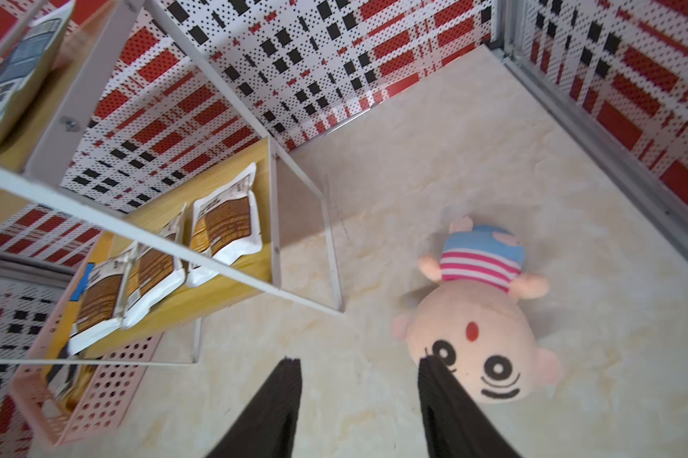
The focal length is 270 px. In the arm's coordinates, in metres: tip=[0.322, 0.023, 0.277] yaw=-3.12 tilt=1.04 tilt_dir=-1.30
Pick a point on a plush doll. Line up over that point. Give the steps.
Plush doll: at (475, 339)
Where the gripper would land: (446, 390)
Offset right in the picture ≈ 0.041 m
Offset up in the picture ≈ 0.036 m
Picture right, in the arm's axes = (cos(yaw), sin(yaw)) = (cos(-3.12), sin(-3.12)) = (-1.000, -0.022)
Picture up, in the arm's axes = (-sin(yaw), cos(yaw)) = (0.022, -1.000)
Move = offset right · picture right + offset up · picture up = 0.041 · (-1.000, -0.022) + 0.036 · (0.022, -1.000) = (-0.040, -0.037) m
Target = tip + move = (0.322, 0.023) + (-0.040, -0.037) = (0.282, -0.014) m
Distance to move = √((-0.040)² + (-0.037)²) = 0.054 m
Lined up before moving (within 0.02 m)? 0.054 ≥ 0.02, so no
